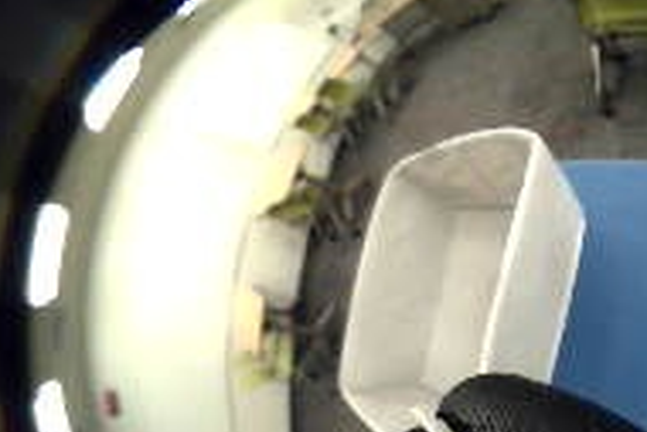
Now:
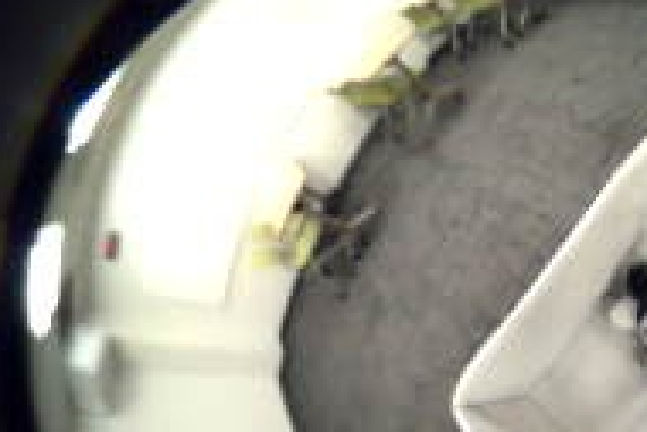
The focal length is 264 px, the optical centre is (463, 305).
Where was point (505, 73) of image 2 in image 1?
[398, 145]
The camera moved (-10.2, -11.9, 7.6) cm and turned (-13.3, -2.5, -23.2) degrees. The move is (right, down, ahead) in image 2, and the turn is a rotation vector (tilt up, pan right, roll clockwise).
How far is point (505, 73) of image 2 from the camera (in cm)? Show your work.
In image 1: (398, 145)
Lens distortion: too large to triangulate
Depth by eye ≈ 138.8 cm
